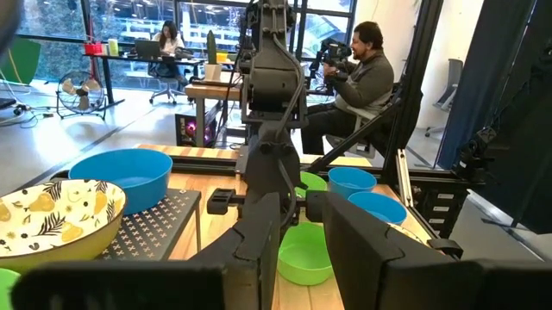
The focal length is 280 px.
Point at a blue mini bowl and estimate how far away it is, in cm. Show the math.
Location: (382, 206)
Endpoints: (355, 193), (405, 218)
Size in pixels = √((405 - 355)² + (218 - 193)²) = 56 px
Physical size ≈ 11.4 cm
Distance = focal length × physical size / size in pixels = 280 × 11.4 / 56 = 57.0 cm
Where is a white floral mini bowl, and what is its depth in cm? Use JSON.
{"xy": [60, 215], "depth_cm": 29.8}
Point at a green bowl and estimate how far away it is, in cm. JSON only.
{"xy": [304, 257], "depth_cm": 49.0}
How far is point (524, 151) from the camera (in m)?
2.024
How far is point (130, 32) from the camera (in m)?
3.865
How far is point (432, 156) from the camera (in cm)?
331.4
